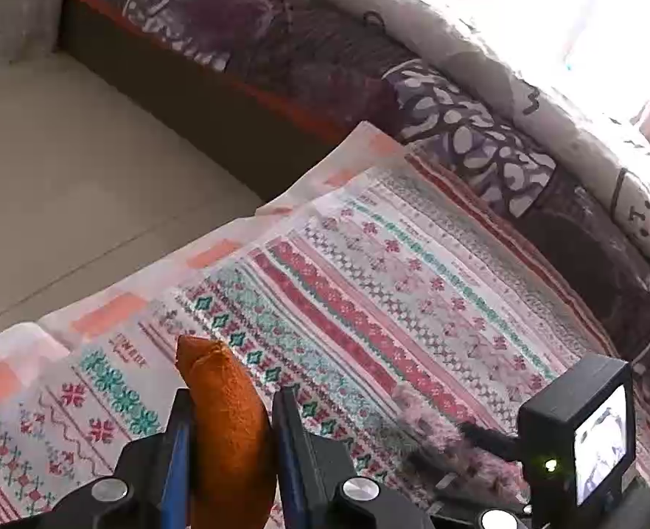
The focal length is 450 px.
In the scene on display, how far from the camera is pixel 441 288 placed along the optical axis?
432mm

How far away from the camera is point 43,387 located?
22.9 cm

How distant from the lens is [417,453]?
31.4cm

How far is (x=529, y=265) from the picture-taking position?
55.0cm

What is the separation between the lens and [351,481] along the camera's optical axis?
3.00 inches

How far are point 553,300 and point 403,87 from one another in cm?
34.8

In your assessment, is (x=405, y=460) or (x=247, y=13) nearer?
(x=405, y=460)

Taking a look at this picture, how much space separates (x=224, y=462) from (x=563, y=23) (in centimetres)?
275.1

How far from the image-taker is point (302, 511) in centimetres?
7.1

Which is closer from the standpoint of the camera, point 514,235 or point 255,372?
point 255,372

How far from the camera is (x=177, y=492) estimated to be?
0.075m

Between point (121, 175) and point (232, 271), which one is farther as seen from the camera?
point (121, 175)

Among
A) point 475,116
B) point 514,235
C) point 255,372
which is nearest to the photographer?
point 255,372

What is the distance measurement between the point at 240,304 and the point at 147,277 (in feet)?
0.259

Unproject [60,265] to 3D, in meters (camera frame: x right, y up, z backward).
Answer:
(-0.394, 0.003, -0.601)

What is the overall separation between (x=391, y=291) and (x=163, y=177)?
0.566 metres

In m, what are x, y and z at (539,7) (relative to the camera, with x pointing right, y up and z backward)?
(1.274, 1.419, -2.047)

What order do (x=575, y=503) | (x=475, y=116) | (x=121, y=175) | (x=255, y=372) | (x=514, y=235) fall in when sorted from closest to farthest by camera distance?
(x=575, y=503)
(x=255, y=372)
(x=514, y=235)
(x=475, y=116)
(x=121, y=175)

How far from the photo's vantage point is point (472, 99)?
64.8 cm

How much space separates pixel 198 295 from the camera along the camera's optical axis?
0.320 metres

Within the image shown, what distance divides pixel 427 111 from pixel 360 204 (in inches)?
8.63

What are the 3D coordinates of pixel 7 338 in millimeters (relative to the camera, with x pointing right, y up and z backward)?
(-215, -49, -253)

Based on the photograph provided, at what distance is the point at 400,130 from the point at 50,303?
54.9 centimetres
